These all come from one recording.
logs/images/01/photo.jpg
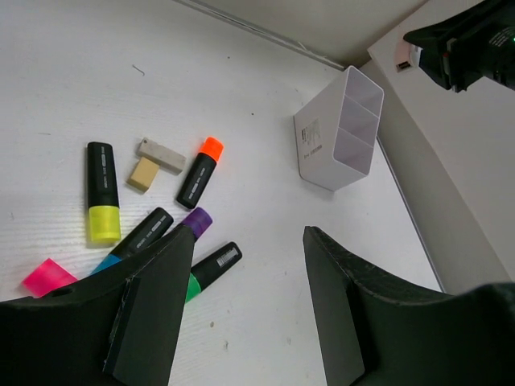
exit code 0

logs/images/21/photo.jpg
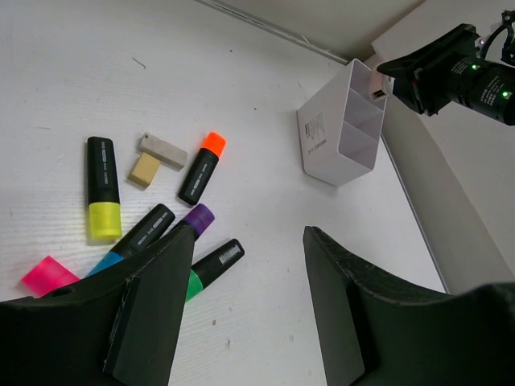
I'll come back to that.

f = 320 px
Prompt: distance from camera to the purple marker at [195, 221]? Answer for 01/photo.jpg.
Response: Looks like 351 mm.

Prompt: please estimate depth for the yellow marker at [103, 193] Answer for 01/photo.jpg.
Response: I'd say 298 mm.

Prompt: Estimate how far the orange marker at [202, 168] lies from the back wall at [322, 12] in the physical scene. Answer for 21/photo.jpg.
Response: Roughly 531 mm in a straight line.

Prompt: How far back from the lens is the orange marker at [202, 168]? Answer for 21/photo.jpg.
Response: 375 mm, roughly.

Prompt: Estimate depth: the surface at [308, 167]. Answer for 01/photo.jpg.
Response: Estimated at 512 mm.

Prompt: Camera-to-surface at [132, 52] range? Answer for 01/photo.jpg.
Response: It's about 407 mm away.

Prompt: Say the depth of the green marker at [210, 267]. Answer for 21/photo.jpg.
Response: That's 334 mm.

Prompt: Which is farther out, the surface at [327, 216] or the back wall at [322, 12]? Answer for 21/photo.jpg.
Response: Farther: the back wall at [322, 12]

